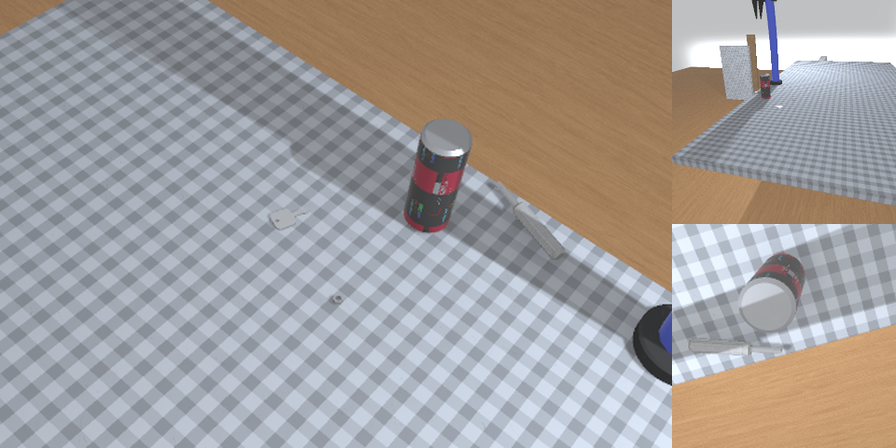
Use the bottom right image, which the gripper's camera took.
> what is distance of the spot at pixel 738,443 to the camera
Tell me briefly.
Looks like 63.4 inches.
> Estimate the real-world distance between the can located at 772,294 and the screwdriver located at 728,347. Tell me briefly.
roughly 6.8 inches
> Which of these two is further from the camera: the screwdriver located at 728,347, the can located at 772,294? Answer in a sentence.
The farther one is the screwdriver.
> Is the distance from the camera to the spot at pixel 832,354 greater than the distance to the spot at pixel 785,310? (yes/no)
yes
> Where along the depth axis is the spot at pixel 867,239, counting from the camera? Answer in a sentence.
I'd say 17.8 inches.
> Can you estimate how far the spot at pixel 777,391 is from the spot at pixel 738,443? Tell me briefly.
~11.9 inches
